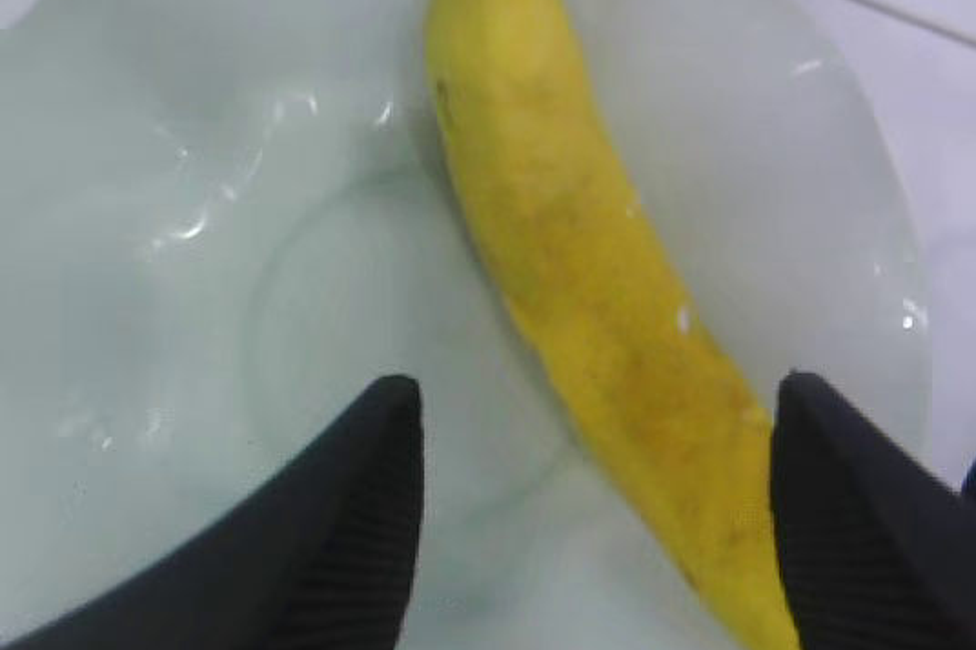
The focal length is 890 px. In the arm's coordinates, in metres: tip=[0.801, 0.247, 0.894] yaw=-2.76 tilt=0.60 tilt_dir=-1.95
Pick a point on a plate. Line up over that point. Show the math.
Plate: at (232, 237)
Going straight down, the gripper lands at: (409, 356)
Offset right in the image ≈ -0.040 m
Offset up in the image ≈ 0.028 m
Image right, in the arm's axes = (cos(yaw), sin(yaw)) = (cos(-2.76), sin(-2.76)) = (-0.928, -0.372)
Image up, in the arm's axes = (-sin(yaw), cos(yaw)) = (0.372, -0.928)
Move = offset right * image right + offset up * image up = -0.040 * (-0.928, -0.372) + 0.028 * (0.372, -0.928) = (0.048, -0.011) m
Goal = tip + move = (0.801, 0.247) + (0.048, -0.011) = (0.849, 0.236) m
Distance to move = sqrt(0.048^2 + (-0.011)^2) = 0.049 m
Already lined up (within 0.02 m)? 0.049 >= 0.02, so no
